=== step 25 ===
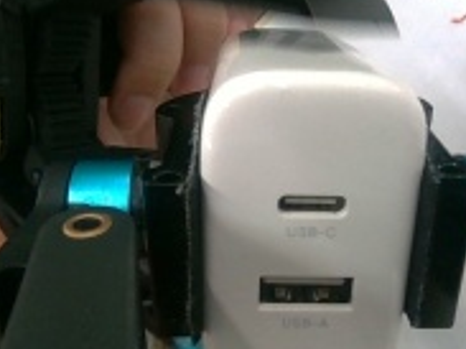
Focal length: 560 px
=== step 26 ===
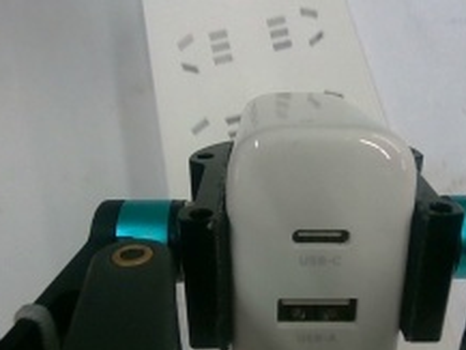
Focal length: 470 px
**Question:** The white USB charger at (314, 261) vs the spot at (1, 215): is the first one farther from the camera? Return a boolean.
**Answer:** false

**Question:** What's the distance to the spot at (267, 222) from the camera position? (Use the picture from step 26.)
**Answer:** 8.0 centimetres

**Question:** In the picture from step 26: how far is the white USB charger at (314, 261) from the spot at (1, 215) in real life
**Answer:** 18.4 centimetres

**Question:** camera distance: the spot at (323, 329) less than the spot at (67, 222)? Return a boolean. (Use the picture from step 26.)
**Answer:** true

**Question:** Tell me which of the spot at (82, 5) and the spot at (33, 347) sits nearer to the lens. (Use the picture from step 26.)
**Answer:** the spot at (33, 347)

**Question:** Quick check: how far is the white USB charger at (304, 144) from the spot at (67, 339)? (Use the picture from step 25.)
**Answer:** 4.3 centimetres

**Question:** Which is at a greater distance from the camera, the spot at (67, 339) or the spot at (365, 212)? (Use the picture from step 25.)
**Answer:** the spot at (365, 212)

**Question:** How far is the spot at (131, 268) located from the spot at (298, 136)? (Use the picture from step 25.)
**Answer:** 3.1 centimetres

